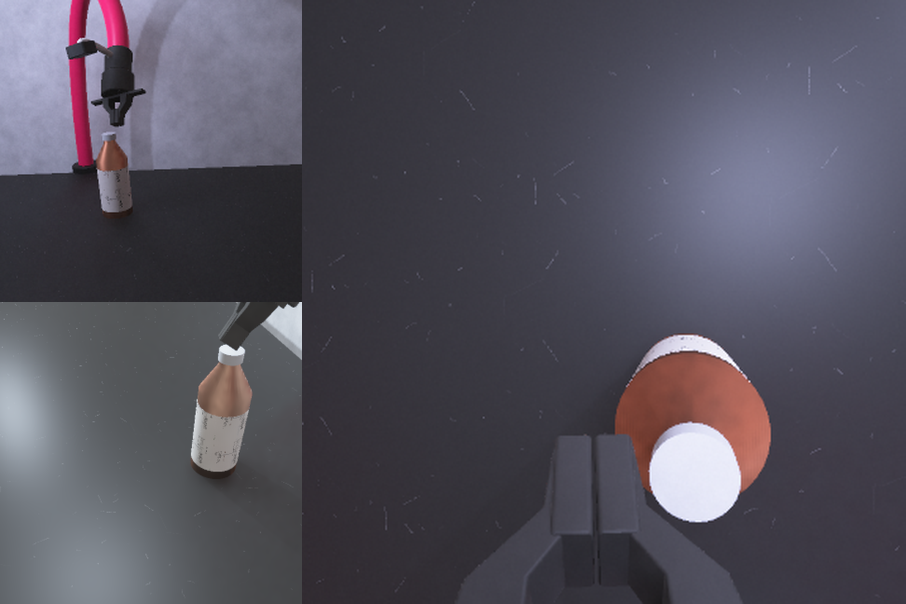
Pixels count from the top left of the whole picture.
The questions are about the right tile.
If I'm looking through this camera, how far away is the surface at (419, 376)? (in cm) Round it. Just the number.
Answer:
37
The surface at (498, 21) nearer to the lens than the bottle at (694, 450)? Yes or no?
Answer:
No
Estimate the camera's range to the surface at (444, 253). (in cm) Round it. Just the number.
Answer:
37
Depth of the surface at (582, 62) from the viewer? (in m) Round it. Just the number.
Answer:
0.35
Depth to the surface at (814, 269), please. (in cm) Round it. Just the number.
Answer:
33
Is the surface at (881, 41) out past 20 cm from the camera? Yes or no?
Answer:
Yes
